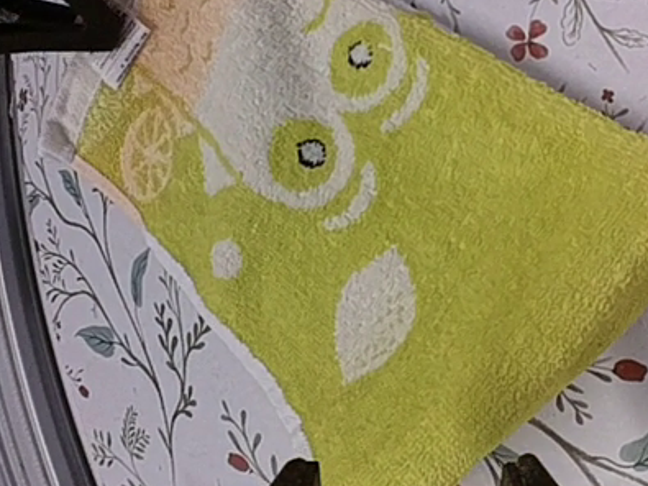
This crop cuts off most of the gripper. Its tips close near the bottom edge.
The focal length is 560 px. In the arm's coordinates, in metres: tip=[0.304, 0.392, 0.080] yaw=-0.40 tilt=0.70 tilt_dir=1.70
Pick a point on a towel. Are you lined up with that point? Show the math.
Towel: pixel (420, 238)
Going straight down, the gripper lands at: (458, 440)
Gap right in the image ≈ -0.018 m
Gap up in the image ≈ 0.049 m
Image right, in the arm's axes = (cos(yaw), sin(yaw)) = (cos(-0.40), sin(-0.40)) = (0.921, -0.389)
Image up, in the arm's axes = (-sin(yaw), cos(yaw)) = (0.389, 0.921)
Move = gap right · image right + gap up · image up = -0.018 · (0.921, -0.389) + 0.049 · (0.389, 0.921) = (0.002, 0.052) m
Goal = tip + move = (0.304, 0.392) + (0.002, 0.052) = (0.306, 0.444) m
Length of the move = √(0.002² + 0.052²) = 0.052 m
Lined up (within 0.02 m)? 0.052 ≥ 0.02, so no
